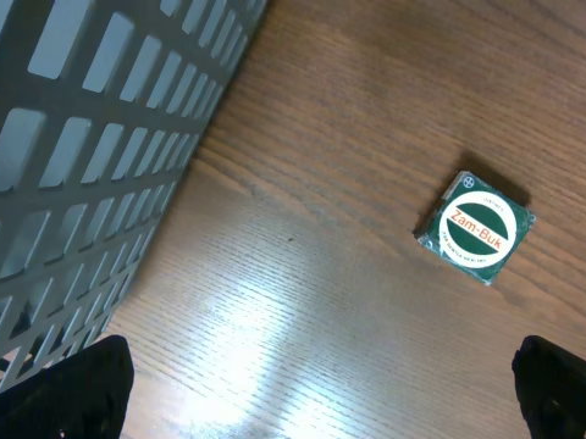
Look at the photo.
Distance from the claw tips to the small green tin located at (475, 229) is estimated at 22 centimetres.
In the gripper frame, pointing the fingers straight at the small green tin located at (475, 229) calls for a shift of 11 centimetres right and 6 centimetres down.
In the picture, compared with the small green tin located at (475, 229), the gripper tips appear lower.
